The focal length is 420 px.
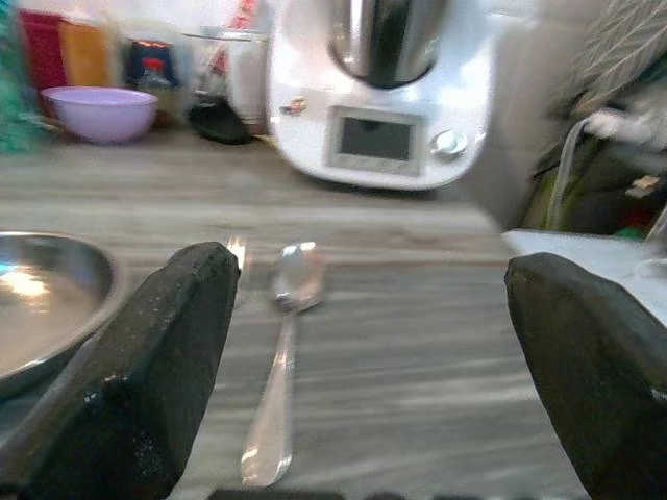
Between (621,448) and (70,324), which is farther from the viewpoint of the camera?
(70,324)

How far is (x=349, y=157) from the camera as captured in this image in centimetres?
51.8

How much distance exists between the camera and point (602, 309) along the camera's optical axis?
0.070 meters

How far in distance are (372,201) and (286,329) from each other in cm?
27.5

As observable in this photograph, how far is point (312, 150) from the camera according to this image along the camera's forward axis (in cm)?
51.9

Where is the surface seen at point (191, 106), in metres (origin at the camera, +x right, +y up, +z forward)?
(-0.226, 0.224, 0.685)

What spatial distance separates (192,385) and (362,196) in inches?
18.20

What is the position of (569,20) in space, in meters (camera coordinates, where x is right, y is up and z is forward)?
(0.431, 0.403, 0.750)

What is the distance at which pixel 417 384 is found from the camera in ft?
0.796

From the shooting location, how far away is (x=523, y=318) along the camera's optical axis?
0.094m

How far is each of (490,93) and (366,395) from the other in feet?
1.524

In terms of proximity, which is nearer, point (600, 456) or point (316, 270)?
point (600, 456)

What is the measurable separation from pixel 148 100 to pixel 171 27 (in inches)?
6.37

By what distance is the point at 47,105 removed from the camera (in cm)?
59.2

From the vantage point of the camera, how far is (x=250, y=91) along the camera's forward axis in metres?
0.701

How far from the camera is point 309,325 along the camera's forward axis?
0.923 ft

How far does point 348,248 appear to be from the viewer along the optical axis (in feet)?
1.277

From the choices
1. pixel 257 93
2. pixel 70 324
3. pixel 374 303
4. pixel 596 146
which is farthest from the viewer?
pixel 257 93

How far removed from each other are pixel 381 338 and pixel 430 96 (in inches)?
15.07

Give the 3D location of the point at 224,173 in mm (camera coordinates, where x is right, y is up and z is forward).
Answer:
(-137, 92, 548)

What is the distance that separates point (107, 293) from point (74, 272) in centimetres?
4.1

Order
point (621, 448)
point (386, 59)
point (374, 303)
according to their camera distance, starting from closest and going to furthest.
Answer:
point (621, 448)
point (374, 303)
point (386, 59)

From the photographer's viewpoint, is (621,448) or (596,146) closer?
(621,448)
